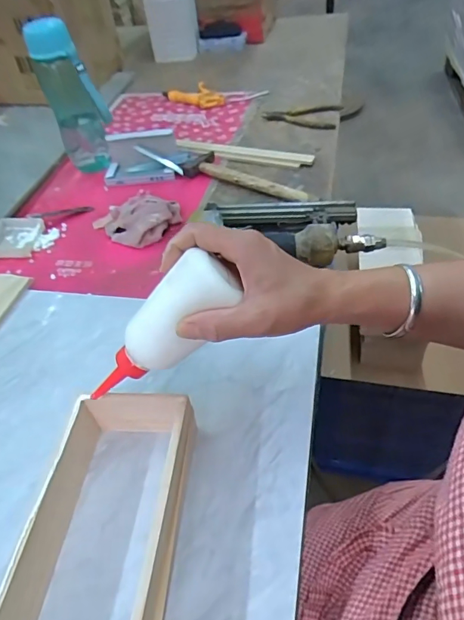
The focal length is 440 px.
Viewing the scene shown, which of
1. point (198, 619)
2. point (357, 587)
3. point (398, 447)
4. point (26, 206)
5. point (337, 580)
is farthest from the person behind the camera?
point (398, 447)

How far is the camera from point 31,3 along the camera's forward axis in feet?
2.894

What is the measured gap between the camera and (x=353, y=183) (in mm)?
1879

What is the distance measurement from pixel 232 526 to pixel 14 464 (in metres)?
0.210

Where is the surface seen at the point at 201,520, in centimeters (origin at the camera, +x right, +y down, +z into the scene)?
(-2.5, 17.3, 36.3)

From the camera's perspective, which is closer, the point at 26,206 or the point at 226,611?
the point at 226,611

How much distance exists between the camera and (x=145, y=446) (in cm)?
41.1

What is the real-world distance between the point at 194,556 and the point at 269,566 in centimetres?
5.9

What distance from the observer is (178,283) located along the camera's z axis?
33.2 cm

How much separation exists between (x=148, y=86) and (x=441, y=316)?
1043 mm

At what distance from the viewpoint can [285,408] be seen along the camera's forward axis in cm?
42.3

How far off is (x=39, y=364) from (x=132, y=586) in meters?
0.260

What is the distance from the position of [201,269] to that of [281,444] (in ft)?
0.591

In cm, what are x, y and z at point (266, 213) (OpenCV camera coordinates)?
(4.9, -13.6, 62.1)

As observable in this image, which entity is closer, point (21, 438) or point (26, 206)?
point (21, 438)

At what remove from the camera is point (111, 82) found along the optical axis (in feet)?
3.574

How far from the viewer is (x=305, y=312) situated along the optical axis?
33.2 centimetres

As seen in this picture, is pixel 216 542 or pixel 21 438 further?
pixel 21 438

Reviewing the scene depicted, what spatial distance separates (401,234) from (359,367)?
261mm

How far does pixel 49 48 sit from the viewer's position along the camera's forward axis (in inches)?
26.30

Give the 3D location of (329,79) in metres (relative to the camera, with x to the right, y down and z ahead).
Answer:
(0.217, -0.513, 0.981)

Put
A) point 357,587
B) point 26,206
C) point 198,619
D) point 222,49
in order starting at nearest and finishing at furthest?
point 198,619, point 357,587, point 26,206, point 222,49

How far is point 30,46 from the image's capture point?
0.671 meters
